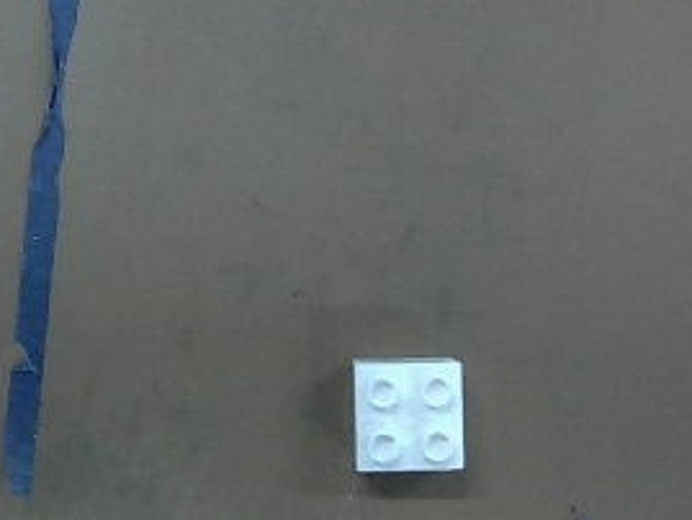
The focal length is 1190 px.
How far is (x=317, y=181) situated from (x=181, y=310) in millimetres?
58

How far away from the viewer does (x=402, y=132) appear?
1.214 ft

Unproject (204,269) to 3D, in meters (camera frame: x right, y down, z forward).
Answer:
(-0.044, 0.003, 0.368)

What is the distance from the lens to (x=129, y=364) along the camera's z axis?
0.37 metres

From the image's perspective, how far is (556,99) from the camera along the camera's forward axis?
0.37 meters

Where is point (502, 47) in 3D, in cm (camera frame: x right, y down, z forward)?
(4.9, -6.6, 37.1)

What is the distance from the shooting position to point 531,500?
14.59 inches

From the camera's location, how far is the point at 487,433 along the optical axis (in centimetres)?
37.0

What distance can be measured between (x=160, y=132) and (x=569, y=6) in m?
0.13

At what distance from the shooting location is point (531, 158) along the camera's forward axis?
372 millimetres

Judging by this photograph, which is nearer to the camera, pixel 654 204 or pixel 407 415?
pixel 407 415

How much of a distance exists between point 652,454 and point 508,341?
5.7cm

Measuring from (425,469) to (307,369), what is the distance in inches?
1.90

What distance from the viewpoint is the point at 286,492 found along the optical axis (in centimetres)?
36.8

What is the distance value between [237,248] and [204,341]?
30 mm

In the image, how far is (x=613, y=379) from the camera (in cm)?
37.2

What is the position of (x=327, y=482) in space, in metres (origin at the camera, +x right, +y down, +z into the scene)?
(-0.006, 0.068, 0.368)

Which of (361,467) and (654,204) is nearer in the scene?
(361,467)

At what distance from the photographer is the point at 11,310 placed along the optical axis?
36.5 centimetres

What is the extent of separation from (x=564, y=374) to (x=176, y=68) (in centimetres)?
15.4
